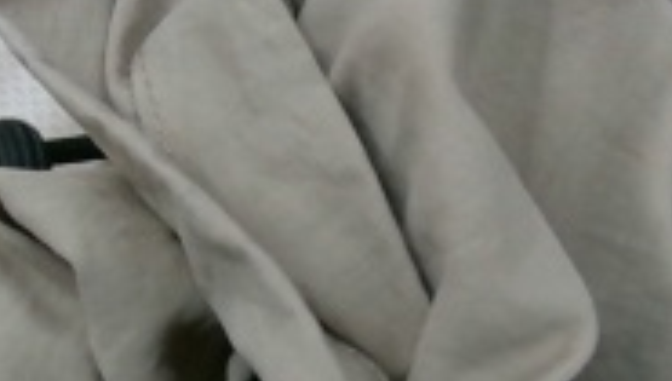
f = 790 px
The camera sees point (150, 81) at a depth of 3.7 in.
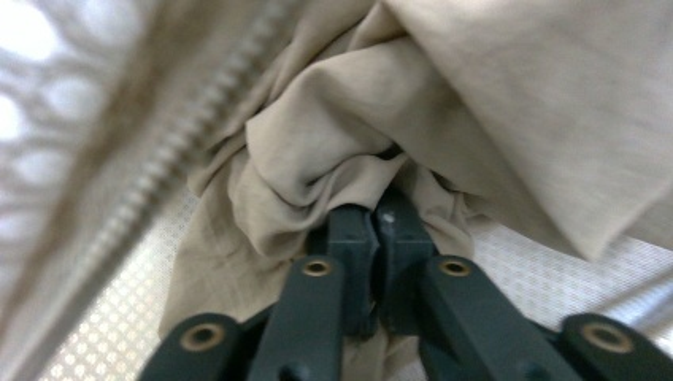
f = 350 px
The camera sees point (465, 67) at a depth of 2.5 in.
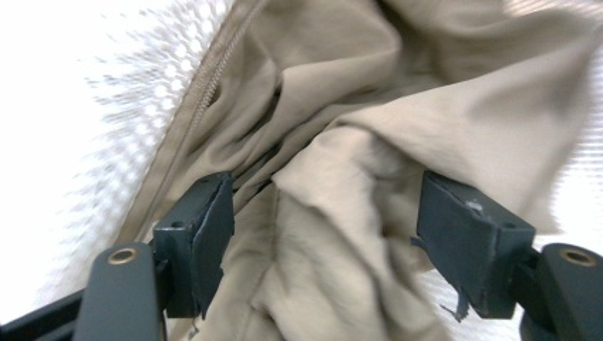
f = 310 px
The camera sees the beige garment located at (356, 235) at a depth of 3.5 in.
